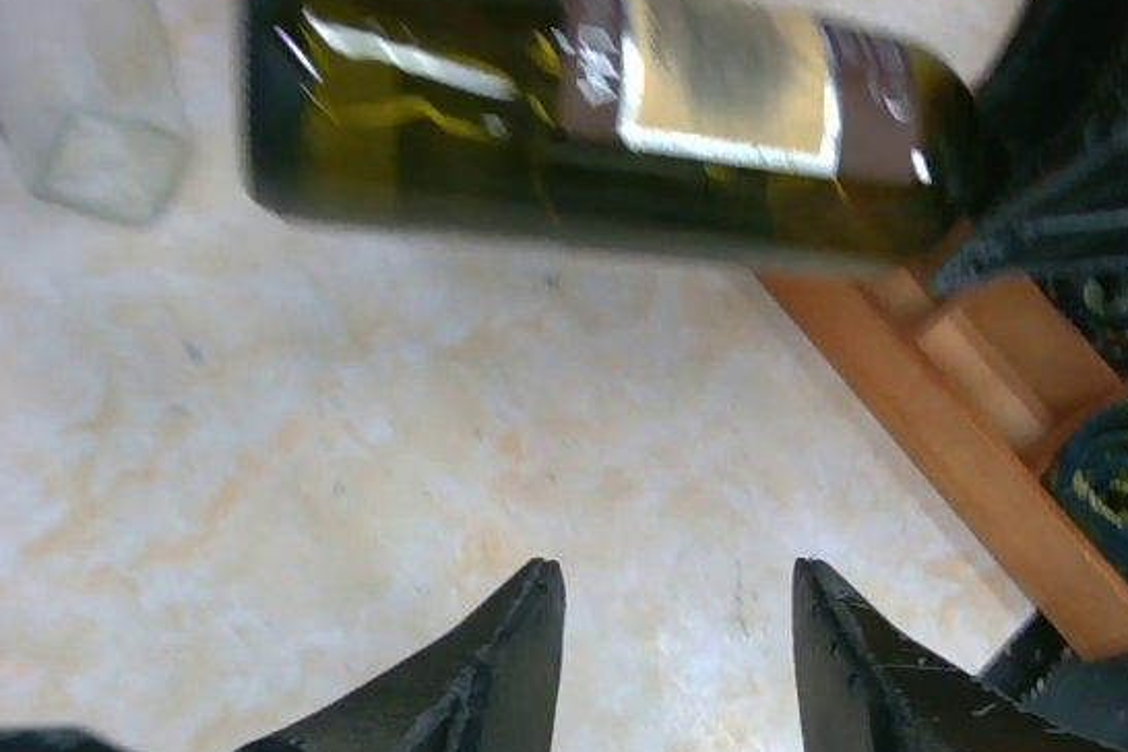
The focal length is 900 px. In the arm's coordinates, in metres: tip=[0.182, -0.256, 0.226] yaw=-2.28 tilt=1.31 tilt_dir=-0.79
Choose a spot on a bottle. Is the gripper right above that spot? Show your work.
Bottle: at (408, 87)
Where the gripper would land: (520, 742)
Offset right in the picture ≈ -0.057 m
Offset up in the picture ≈ 0.114 m
Picture right, in the arm's axes = (cos(yaw), sin(yaw)) = (cos(-2.28), sin(-2.28)) = (-0.651, -0.759)
Picture up, in the arm's axes = (-sin(yaw), cos(yaw)) = (0.759, -0.651)
Move = offset right × picture right + offset up × picture up = -0.057 × (-0.651, -0.759) + 0.114 × (0.759, -0.651) = (0.124, -0.031) m
New position = tip + move = (0.182, -0.256) + (0.124, -0.031) = (0.306, -0.287) m
Length of the move = √(0.124² + (-0.031)²) = 0.128 m
Lined up (within 0.02 m)? 0.128 ≥ 0.02, so no
